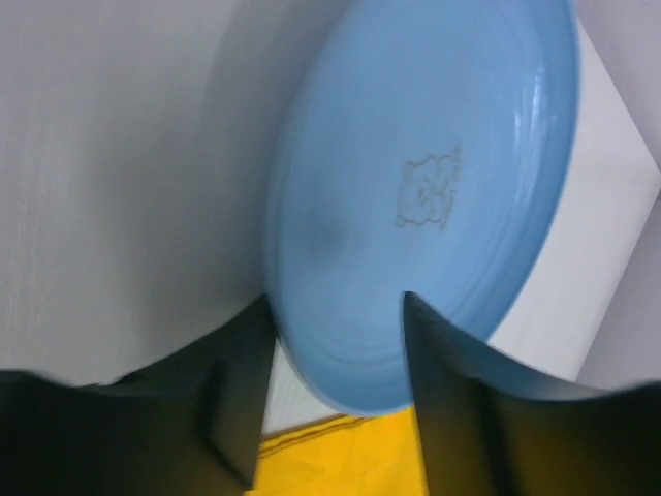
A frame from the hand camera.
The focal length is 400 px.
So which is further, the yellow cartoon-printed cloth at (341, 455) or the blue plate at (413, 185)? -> The yellow cartoon-printed cloth.
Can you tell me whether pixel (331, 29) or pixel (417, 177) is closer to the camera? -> Pixel (331, 29).
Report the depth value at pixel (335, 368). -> 17.1 centimetres.
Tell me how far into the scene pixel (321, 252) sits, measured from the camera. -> 15.0 centimetres.
